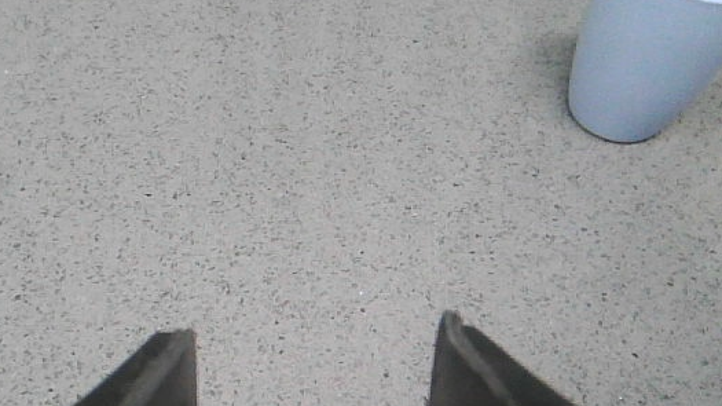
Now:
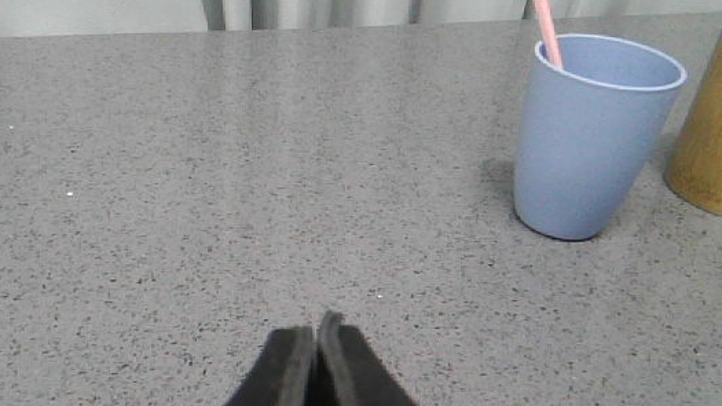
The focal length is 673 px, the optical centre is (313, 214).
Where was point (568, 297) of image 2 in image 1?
[612, 216]
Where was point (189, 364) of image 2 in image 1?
[226, 292]
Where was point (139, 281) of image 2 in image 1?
[174, 195]
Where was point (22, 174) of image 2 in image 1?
[46, 59]
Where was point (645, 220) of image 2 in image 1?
[710, 116]
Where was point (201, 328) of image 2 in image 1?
[237, 251]
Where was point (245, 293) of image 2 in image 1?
[280, 211]
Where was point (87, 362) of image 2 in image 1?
[130, 289]
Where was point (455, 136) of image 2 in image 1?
[512, 0]
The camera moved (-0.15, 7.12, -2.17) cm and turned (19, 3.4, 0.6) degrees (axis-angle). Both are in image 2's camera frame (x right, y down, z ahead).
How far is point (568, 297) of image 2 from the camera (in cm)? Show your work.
Match in image 1: (612, 216)
Lens distortion: small
Corrected for the turn = (612, 216) rotated by (-19, -3.4, -0.6) degrees = (582, 442)
Parallax in y = 442 - 297 = 145 px
Pixels from centre = 442 - 214 = 228 px
Depth = (focal length * move down - pixels from centre * move ahead) / parallax = (673 * 7.12 - 228 * (-2.17)) / 145 = (4791.76 - (-494.76)) / 145 = 5286.52 / 145 = 36.5 cm
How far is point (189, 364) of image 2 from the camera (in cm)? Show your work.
Match in image 1: (226, 292)
Lens distortion: small
Corrected for the turn = (226, 292) rotated by (-19, -3.4, -0.6) degrees = (176, 540)
Parallax in y = 540 - 364 = 176 px
Pixels from centre = 540 - 214 = 326 px
Depth = (focal length * move down - pixels from centre * move ahead) / parallax = (673 * 7.12 - 326 * (-2.17)) / 176 = (4791.76 - (-707.42)) / 176 = 5499.18 / 176 = 31.2 cm
